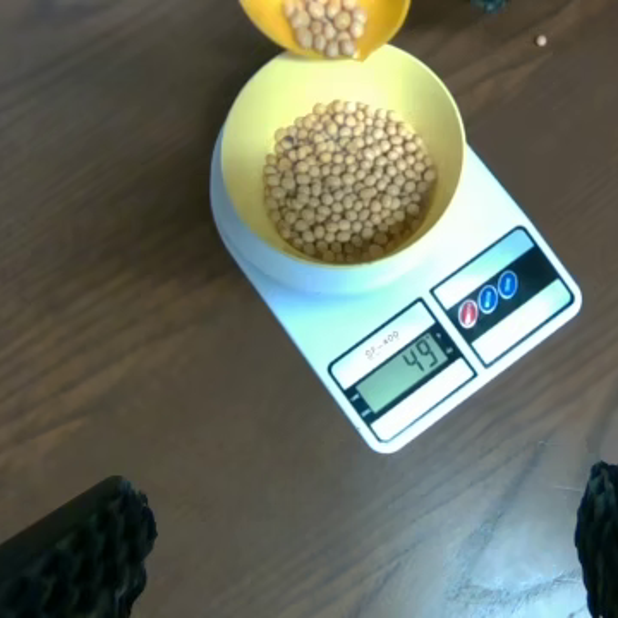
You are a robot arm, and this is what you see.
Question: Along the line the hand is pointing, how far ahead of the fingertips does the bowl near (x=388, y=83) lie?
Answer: Approx. 9.8 in.

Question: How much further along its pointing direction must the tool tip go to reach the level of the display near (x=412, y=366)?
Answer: Approx. 7.9 in.

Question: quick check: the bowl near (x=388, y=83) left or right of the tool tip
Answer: Right.

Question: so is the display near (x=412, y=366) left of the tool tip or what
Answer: Nope.

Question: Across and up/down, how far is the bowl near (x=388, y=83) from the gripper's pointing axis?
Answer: Right by 0.5 in; up by 2.0 in.

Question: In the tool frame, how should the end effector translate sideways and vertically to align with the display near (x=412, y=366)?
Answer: Right by 1.1 in; down by 3.8 in.

